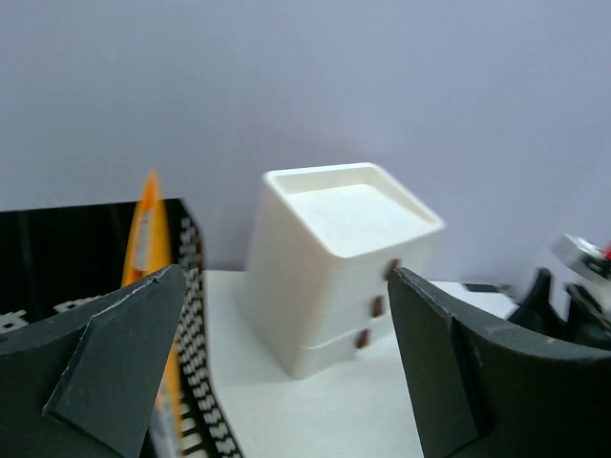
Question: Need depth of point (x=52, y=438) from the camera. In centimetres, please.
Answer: Point (x=52, y=438) sits about 8cm away.

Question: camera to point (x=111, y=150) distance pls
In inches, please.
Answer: Roughly 24in.

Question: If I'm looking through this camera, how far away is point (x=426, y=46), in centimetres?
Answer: Roughly 64cm.

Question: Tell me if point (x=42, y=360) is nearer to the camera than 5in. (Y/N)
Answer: Y

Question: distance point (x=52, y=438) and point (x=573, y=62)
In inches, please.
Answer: About 37in, straight-line.

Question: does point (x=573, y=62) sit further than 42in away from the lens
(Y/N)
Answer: N

